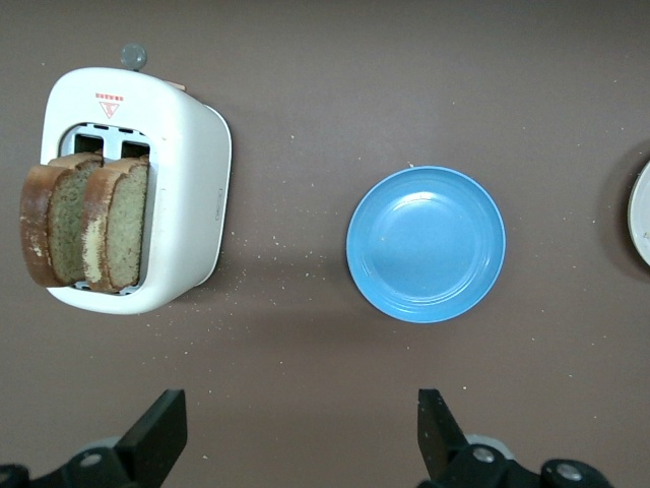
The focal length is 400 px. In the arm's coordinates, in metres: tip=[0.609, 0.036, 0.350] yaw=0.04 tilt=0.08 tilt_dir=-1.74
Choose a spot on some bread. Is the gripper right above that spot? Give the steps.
Bread: pixel (55, 187)
Where the gripper would land: (325, 251)
Gap right in the picture ≈ -0.193 m
Gap up in the picture ≈ 0.089 m
Picture right, in the arm's axes = (cos(yaw), sin(yaw)) = (cos(0.04), sin(0.04)) = (0.999, 0.040)
Picture up, in the arm's axes = (-sin(yaw), cos(yaw)) = (-0.040, 0.999)
Move = gap right × picture right + gap up × picture up = -0.193 × (0.999, 0.040) + 0.089 × (-0.040, 0.999) = (-0.196, 0.081) m
Goal = tip + move = (0.609, 0.036) + (-0.196, 0.081) = (0.413, 0.117) m
Length of the move = √((-0.196)² + 0.081²) = 0.212 m
Lined up (within 0.02 m)? 0.212 ≥ 0.02, so no
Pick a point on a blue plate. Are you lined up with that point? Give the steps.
Blue plate: pixel (428, 233)
Where the gripper would land: (325, 251)
Gap right in the picture ≈ 0.133 m
Gap up in the picture ≈ 0.023 m
Picture right, in the arm's axes = (cos(yaw), sin(yaw)) = (cos(0.04), sin(0.04)) = (0.999, 0.040)
Picture up, in the arm's axes = (-sin(yaw), cos(yaw)) = (-0.040, 0.999)
Move = gap right × picture right + gap up × picture up = 0.133 × (0.999, 0.040) + 0.023 × (-0.040, 0.999) = (0.132, 0.028) m
Goal = tip + move = (0.609, 0.036) + (0.132, 0.028) = (0.741, 0.064) m
Length of the move = √(0.132² + 0.028²) = 0.135 m
Lined up (within 0.02 m)? 0.135 ≥ 0.02, so no
